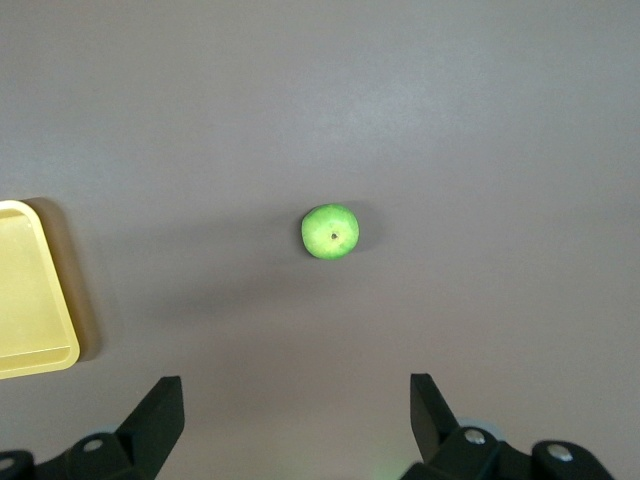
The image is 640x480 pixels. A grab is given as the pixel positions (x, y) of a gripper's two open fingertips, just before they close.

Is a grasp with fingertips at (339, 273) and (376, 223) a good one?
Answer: No

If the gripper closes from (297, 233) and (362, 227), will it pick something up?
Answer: Yes

